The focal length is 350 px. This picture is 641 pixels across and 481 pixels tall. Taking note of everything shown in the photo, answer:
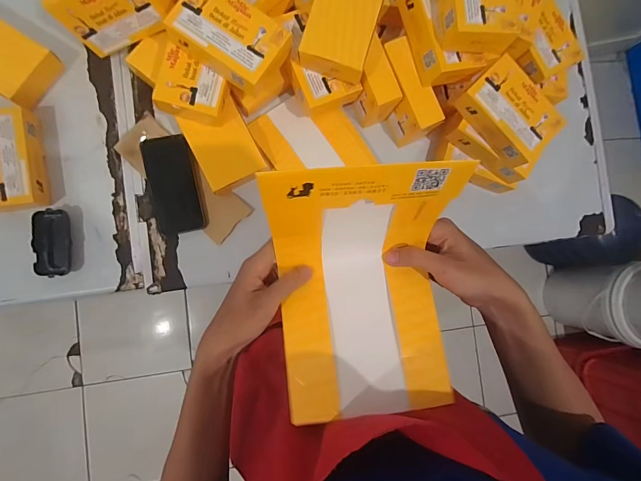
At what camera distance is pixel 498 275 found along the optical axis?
34.2 centimetres

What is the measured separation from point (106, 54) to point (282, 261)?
56.8cm

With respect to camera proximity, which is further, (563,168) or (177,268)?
(563,168)

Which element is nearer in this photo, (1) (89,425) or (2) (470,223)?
(2) (470,223)

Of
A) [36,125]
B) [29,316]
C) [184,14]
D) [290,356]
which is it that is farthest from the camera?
[29,316]

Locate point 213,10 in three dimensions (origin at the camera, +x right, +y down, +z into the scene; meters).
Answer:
(-0.157, -0.338, 0.512)

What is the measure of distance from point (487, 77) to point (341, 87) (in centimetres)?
24.1

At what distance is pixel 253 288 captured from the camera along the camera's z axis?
1.107 ft

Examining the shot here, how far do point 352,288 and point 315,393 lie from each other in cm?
10.4

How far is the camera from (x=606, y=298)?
1.309 metres

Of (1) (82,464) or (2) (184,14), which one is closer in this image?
(2) (184,14)

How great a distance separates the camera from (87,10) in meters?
0.544

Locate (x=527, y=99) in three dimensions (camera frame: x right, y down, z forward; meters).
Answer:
(0.346, -0.234, 0.581)

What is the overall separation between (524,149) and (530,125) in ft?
0.133

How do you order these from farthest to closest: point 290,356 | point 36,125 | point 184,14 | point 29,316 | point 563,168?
point 29,316 > point 563,168 > point 36,125 > point 184,14 > point 290,356

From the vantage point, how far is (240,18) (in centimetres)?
51.8

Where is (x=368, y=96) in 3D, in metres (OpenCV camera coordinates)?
(0.083, -0.249, 0.603)

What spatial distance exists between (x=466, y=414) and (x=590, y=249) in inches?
56.33

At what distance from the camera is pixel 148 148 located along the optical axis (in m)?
0.616

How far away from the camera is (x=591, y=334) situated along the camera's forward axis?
1.472 meters

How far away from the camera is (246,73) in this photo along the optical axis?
0.516m

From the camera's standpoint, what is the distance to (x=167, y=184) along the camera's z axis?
0.625 meters

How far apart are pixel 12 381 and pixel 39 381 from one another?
0.121 m
